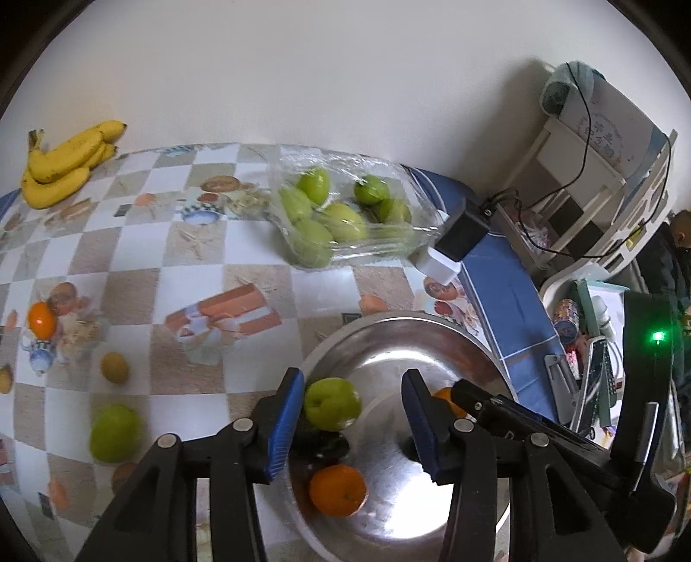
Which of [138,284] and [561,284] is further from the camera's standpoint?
[561,284]

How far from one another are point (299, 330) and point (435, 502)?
7.86 inches

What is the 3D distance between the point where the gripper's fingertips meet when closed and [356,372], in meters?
0.091

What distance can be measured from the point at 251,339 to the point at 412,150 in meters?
0.447

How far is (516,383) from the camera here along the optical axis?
0.899ft

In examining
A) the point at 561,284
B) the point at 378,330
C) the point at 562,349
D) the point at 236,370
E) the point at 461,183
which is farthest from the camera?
the point at 461,183

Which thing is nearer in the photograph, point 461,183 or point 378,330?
point 378,330

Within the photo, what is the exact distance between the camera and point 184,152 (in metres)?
0.296

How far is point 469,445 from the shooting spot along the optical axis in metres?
0.064

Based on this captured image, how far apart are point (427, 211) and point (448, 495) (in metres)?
0.311

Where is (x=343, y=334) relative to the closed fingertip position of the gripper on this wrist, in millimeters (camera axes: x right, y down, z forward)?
(-4, -12, 70)

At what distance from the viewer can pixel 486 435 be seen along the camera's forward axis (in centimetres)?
6.8

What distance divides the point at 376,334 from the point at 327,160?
0.699 feet

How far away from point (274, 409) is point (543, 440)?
0.094m

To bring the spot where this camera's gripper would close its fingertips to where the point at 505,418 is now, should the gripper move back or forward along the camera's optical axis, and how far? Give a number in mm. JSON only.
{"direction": "back", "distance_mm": 31}

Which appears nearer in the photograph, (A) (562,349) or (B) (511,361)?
(B) (511,361)

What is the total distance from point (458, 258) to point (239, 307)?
0.799 feet

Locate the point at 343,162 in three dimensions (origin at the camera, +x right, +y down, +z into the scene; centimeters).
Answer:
(-0.9, -17.6, 29.7)

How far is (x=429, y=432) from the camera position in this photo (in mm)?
76

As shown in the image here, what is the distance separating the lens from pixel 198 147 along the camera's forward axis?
308mm

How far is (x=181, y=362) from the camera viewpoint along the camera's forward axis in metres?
0.177

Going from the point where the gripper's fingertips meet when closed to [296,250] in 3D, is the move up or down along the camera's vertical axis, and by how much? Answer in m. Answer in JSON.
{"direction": "up", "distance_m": 0.083}

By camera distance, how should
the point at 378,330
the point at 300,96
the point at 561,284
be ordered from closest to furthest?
the point at 378,330 → the point at 300,96 → the point at 561,284

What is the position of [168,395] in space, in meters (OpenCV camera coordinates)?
(-0.140, 0.071, 0.160)

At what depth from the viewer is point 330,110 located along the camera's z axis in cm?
34.2

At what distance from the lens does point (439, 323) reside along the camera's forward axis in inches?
9.35

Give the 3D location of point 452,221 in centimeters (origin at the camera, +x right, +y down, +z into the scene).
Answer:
(11.2, -8.9, 26.5)
